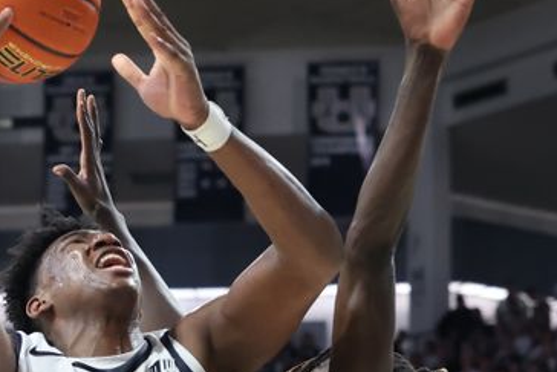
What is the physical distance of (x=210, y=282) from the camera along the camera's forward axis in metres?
24.0

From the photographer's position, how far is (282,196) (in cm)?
377

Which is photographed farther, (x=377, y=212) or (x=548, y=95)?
(x=548, y=95)

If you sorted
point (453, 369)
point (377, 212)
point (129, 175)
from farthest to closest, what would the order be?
point (129, 175), point (453, 369), point (377, 212)

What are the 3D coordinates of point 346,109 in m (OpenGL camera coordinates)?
(0.72, 0.81, -19.94)

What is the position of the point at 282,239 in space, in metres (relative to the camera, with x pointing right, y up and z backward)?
(0.01, -0.11, -3.78)

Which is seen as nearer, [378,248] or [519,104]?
[378,248]

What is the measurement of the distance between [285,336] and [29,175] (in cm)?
1839

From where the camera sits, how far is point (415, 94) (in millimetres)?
3882

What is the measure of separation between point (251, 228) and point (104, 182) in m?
19.0

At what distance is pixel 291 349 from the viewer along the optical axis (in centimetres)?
1990

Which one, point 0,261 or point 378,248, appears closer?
point 378,248

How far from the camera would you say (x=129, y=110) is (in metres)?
20.7

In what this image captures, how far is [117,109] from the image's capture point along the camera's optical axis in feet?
67.4

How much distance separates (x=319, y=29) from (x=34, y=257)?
1604 centimetres

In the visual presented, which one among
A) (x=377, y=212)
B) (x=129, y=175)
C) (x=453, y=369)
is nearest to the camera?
(x=377, y=212)

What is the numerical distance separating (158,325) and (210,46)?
16.2 metres

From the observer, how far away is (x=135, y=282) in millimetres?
3886

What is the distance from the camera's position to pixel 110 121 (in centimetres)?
2021

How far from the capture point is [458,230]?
2455 centimetres

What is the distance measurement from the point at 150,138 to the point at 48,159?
4.53ft

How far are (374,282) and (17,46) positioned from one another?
0.88 metres

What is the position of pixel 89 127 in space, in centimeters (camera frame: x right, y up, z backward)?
(-48, 15, -469)
